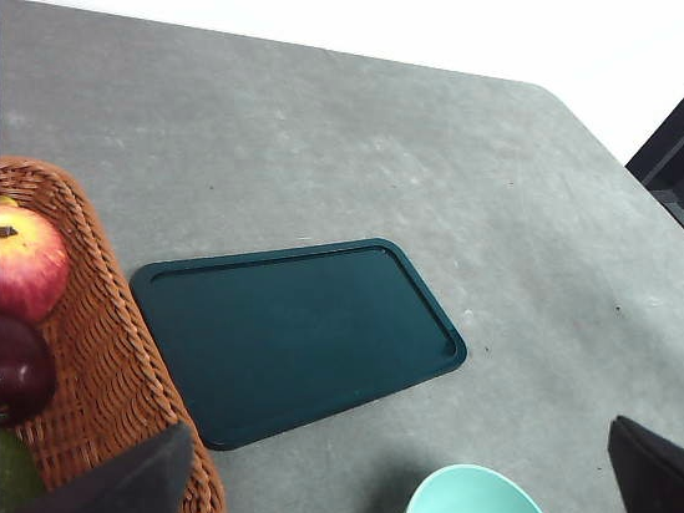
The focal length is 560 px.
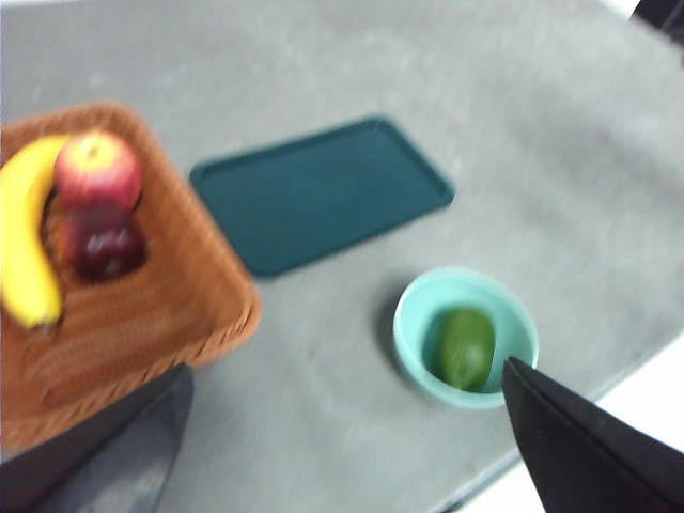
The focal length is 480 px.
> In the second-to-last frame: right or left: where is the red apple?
left
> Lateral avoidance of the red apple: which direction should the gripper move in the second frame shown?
right
